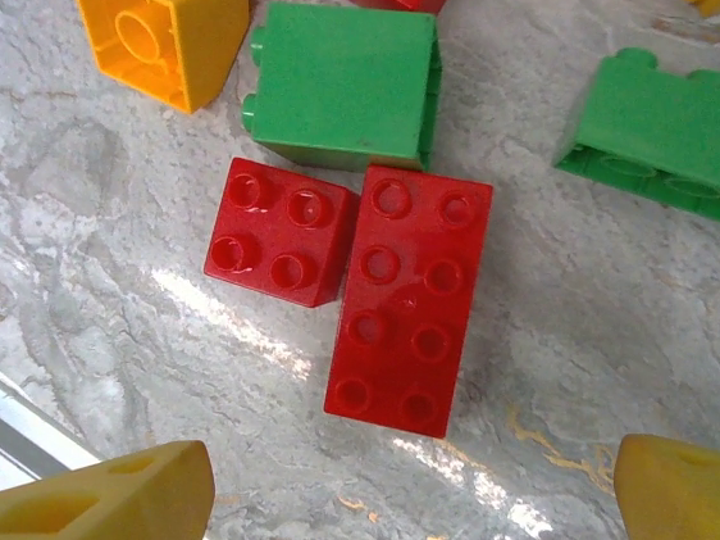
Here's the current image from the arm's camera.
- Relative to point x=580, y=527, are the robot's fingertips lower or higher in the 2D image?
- The robot's fingertips are higher in the 2D image.
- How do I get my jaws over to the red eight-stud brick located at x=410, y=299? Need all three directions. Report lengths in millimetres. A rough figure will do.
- The red eight-stud brick located at x=410, y=299 is 1 mm left, 14 mm up and 38 mm forward.
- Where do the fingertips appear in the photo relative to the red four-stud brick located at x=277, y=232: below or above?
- The fingertips appear below the red four-stud brick located at x=277, y=232 in the photo.
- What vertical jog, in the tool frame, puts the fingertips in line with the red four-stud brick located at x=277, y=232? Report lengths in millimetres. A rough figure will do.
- The up/down move of the end effector in its own frame that lines it up with the red four-stud brick located at x=277, y=232 is 28 mm up.
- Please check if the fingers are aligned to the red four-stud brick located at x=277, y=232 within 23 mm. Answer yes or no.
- No.
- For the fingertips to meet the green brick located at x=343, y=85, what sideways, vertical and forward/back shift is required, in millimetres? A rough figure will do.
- 15 mm left, 62 mm up and 48 mm forward in the gripper frame.
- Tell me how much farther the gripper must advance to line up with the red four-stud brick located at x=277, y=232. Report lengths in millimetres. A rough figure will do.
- The red four-stud brick located at x=277, y=232: 49 mm.
